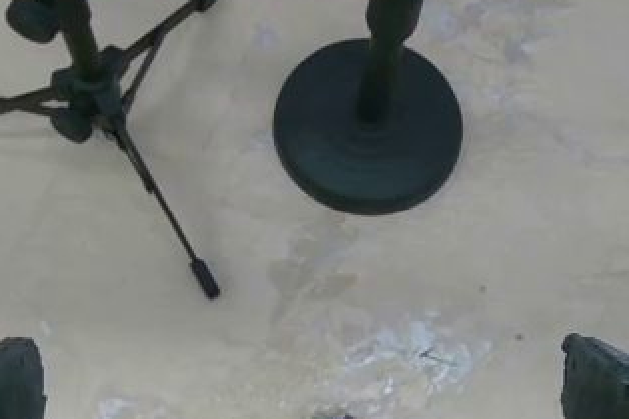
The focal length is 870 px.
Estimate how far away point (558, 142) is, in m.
0.515
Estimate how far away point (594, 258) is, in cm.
48.8
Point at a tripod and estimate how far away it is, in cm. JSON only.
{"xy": [82, 102], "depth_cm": 44.0}
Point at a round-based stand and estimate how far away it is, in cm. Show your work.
Location: (370, 168)
Edge pixels: (274, 127), (462, 127)
Apparent size = 462 − 274 = 188 px
Real size ≈ 10.7 cm
Distance = focal length × real size / apparent size = 870 × 10.7 / 188 = 49.5 cm
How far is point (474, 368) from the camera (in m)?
0.460
